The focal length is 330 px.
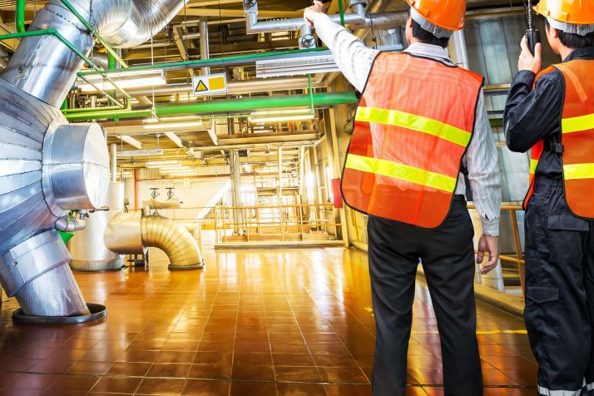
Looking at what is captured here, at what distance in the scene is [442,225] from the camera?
4.68ft

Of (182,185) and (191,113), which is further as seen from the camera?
(182,185)

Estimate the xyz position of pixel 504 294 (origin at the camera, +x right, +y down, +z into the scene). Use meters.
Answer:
(2.53, 1.17, 4.17)

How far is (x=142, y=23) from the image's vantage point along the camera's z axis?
419 cm

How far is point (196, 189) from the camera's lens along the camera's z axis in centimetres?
2176

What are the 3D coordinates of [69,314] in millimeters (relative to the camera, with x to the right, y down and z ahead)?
(-2555, 1294, 3592)

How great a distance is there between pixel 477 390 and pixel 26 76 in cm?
464

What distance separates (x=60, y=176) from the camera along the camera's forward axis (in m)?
3.30

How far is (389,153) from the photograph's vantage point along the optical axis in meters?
1.43

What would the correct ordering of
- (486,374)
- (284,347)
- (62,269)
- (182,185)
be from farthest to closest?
(182,185), (62,269), (284,347), (486,374)

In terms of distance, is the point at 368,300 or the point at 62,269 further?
the point at 368,300

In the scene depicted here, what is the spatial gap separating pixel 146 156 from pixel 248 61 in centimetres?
1530

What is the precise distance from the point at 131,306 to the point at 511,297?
4.73 m

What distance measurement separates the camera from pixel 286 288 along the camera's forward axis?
17.0 ft

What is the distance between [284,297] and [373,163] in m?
3.58

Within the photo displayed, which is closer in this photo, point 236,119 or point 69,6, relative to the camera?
point 69,6

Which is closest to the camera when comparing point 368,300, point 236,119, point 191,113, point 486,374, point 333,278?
point 486,374

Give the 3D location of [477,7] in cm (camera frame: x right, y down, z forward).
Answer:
(350, -374, 655)

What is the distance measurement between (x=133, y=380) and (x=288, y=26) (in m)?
4.13

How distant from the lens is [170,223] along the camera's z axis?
22.2ft

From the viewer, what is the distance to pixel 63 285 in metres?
3.61

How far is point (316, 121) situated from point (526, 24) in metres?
7.33

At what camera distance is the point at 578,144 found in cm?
153
